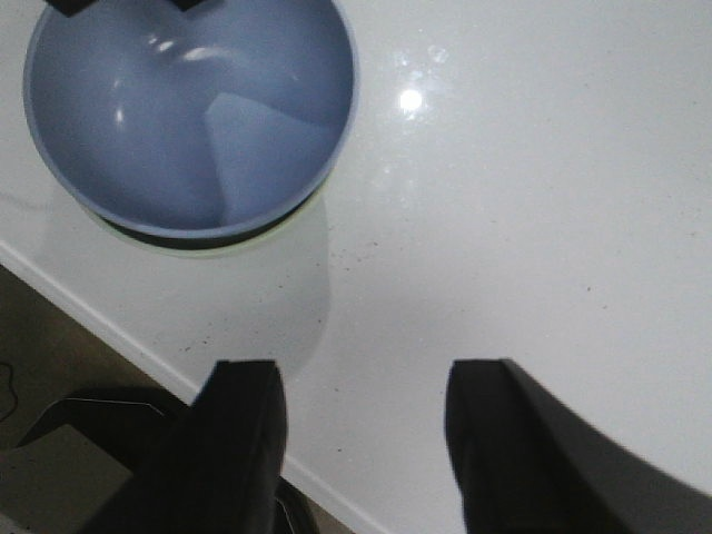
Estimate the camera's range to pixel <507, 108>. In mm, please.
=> Roughly 340 mm from the viewpoint.
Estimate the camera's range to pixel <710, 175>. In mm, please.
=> Roughly 331 mm from the viewpoint.
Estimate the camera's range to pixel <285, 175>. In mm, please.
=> Roughly 305 mm from the viewpoint.
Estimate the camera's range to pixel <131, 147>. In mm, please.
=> Roughly 293 mm from the viewpoint.
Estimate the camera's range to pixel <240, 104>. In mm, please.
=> Roughly 314 mm from the viewpoint.
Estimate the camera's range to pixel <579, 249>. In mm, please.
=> Roughly 315 mm from the viewpoint.
